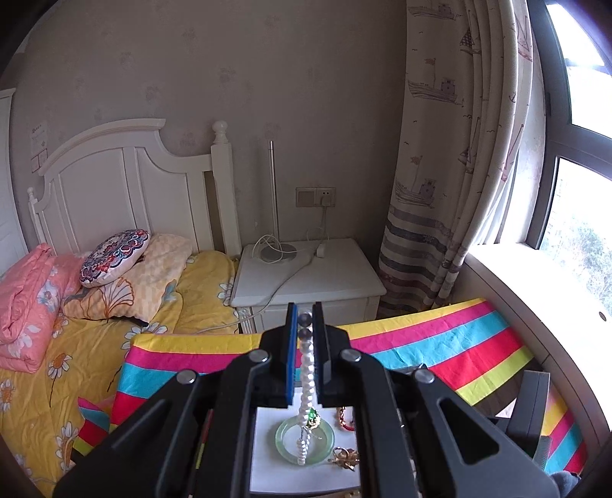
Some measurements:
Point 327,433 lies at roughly 242 millimeters from the camera.
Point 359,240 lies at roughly 1125 millimeters from the camera.
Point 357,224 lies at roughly 1087 millimeters from the camera.
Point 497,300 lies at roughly 445 millimeters from the camera.
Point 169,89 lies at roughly 688 millimeters from the camera.
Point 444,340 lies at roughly 387 millimeters from the camera.
